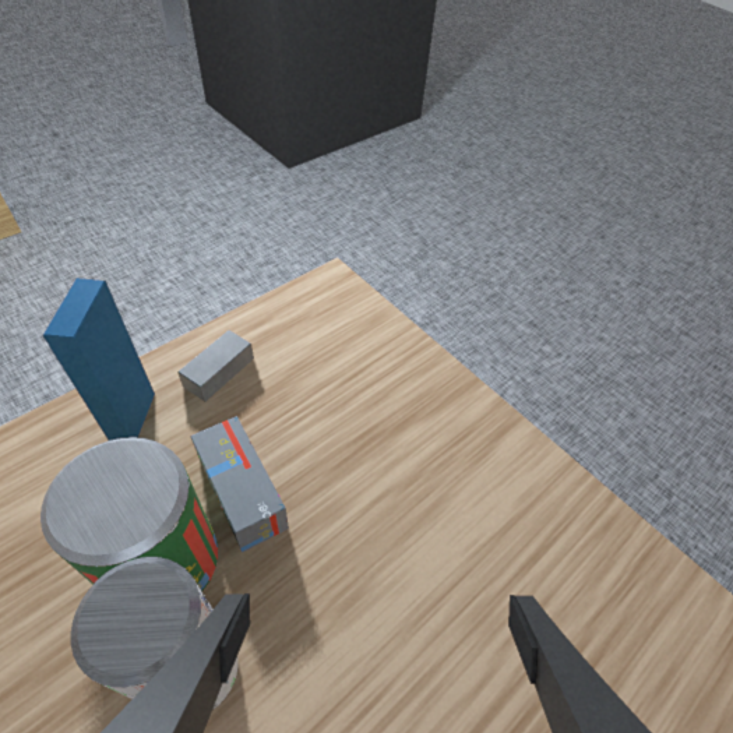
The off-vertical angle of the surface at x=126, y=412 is 0 degrees.
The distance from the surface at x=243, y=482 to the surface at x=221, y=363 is 12.3 cm.
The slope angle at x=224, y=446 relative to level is 0 degrees.
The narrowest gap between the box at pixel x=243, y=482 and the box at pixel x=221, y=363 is 5.0 cm.
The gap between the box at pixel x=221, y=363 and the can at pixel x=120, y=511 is 9.8 cm.
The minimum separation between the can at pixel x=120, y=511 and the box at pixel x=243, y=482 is 1.2 cm.
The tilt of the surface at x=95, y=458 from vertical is 89 degrees.
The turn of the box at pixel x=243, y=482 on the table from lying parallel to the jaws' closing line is 58 degrees.
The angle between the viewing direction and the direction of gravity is 39 degrees.
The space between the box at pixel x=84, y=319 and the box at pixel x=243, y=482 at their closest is 5.3 cm.
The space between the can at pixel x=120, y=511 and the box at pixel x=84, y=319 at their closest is 6.4 cm.
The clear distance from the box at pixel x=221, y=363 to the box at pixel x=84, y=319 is 2.2 cm.
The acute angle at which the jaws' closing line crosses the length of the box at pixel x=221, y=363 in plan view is 56 degrees.
